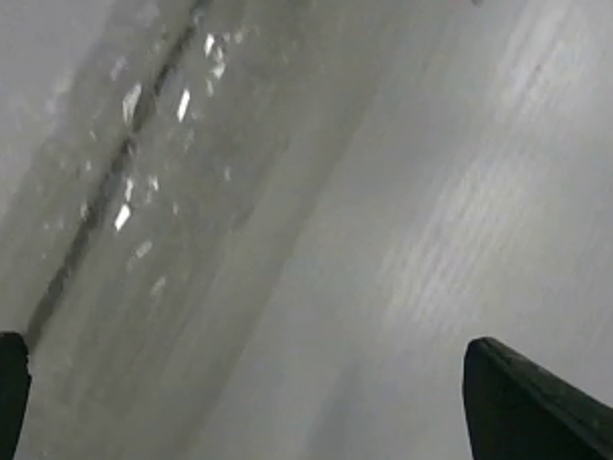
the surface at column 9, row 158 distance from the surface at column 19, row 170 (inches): 0.2
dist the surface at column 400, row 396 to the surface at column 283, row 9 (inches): 5.3
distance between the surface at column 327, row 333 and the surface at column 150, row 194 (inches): 2.9
